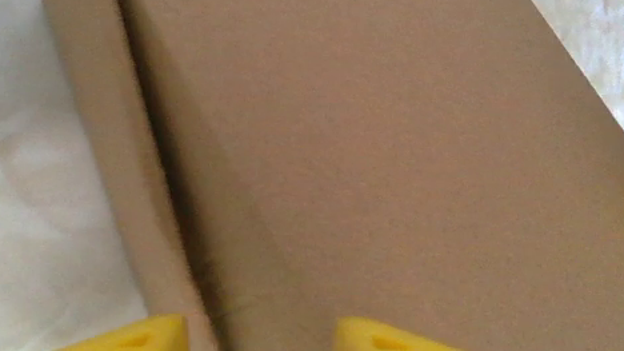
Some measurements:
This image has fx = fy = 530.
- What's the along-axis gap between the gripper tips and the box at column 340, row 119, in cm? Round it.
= 5
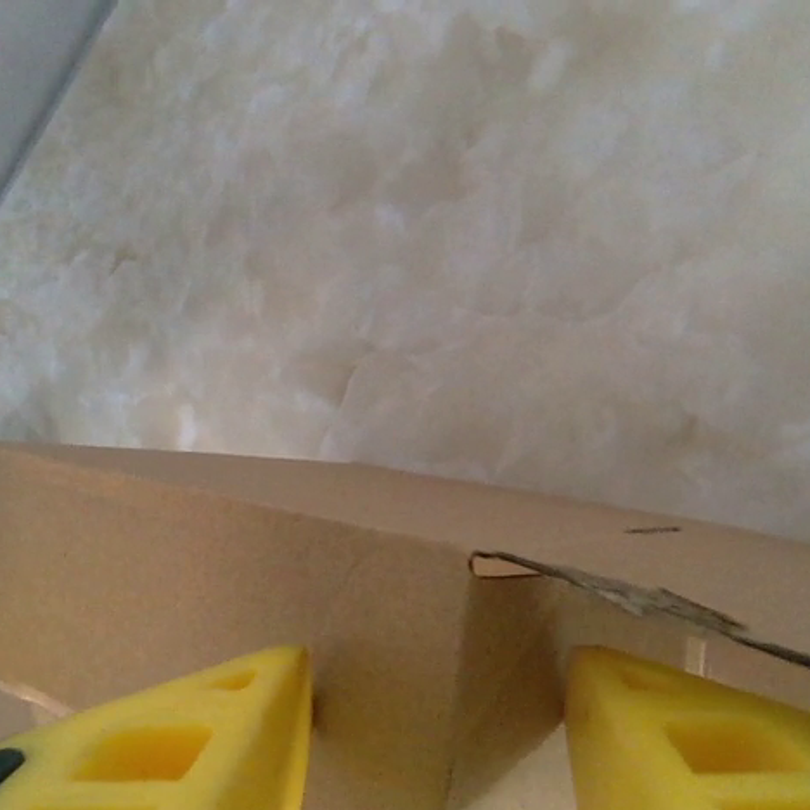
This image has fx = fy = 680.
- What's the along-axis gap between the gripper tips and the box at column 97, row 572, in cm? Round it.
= 3
